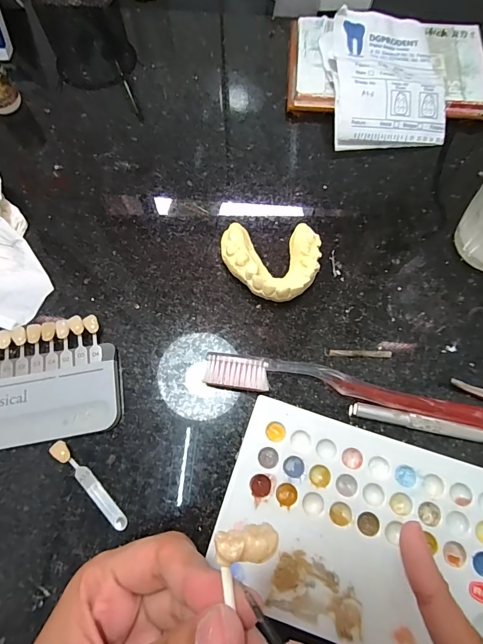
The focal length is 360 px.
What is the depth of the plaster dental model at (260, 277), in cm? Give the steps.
Edge pixels: (220, 254), (322, 254)
Physical size ≈ 6.3 cm
Size in the image = 322 - 220 = 102 px
Distance = focal length * physical size / size in the image = 360 * 6.3 / 102 = 22.2 cm
